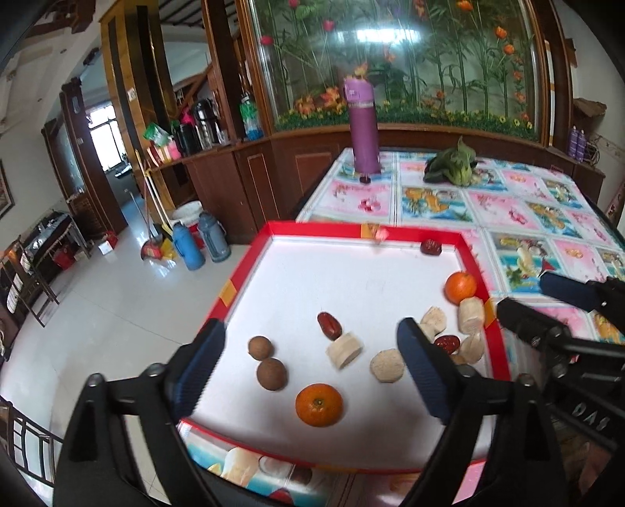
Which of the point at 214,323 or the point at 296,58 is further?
the point at 296,58

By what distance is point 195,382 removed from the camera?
0.241 ft

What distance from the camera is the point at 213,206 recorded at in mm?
1572

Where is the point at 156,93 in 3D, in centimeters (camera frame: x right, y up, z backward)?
(-124.8, 133.8, -130.6)

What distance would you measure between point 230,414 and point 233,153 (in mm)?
1393

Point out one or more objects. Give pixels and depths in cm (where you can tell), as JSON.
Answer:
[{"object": "bench", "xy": [520, 218]}, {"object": "red-rimmed tray", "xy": [250, 254], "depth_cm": 27.6}]

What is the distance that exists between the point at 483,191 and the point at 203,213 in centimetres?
151.9

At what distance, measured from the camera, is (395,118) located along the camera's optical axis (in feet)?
3.663

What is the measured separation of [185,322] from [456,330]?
1.378 m

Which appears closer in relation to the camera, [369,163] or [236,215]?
[369,163]

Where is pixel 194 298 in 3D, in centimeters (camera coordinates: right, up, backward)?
(-71.8, -26.2, -136.4)

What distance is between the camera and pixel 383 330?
201 millimetres

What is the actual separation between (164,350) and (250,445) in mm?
1264

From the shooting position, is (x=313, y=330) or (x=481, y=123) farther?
(x=481, y=123)

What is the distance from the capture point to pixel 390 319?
209 millimetres

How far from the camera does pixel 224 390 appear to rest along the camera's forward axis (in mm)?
170

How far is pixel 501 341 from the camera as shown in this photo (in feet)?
0.472

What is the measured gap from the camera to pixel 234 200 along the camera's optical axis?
1.485 metres
